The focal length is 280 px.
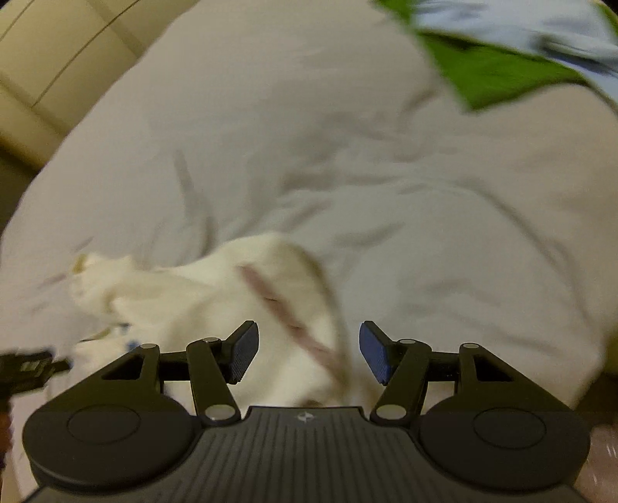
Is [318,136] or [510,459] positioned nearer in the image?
[510,459]

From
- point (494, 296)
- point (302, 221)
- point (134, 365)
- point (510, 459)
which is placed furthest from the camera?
point (302, 221)

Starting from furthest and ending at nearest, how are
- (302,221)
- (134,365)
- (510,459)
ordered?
(302,221) > (134,365) > (510,459)

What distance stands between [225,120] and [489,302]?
0.358 m

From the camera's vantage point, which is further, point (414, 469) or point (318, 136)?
point (318, 136)

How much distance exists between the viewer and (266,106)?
314mm

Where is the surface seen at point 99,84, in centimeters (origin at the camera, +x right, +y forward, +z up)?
(-136.7, 125.7, 118.7)

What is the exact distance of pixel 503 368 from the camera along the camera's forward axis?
69 millimetres

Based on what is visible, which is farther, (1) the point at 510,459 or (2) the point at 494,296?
(2) the point at 494,296

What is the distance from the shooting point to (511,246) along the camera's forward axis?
0.649 feet

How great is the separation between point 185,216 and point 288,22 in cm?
32.3

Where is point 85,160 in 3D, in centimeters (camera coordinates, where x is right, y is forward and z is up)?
(-49.2, 47.4, 23.0)

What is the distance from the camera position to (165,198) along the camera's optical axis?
33.7 cm

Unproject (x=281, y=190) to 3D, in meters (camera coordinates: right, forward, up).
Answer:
(-0.023, 0.282, 0.074)

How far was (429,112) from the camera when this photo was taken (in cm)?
25.1

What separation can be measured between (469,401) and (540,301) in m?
0.195

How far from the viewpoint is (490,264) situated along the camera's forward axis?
20.1cm

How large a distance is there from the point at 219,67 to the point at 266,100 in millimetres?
139

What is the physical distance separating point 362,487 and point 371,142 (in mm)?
289

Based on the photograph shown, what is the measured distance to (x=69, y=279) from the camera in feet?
1.239

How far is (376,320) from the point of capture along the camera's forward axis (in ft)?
0.708

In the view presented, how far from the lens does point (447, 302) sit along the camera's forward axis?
0.203m

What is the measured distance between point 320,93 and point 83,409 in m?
0.343
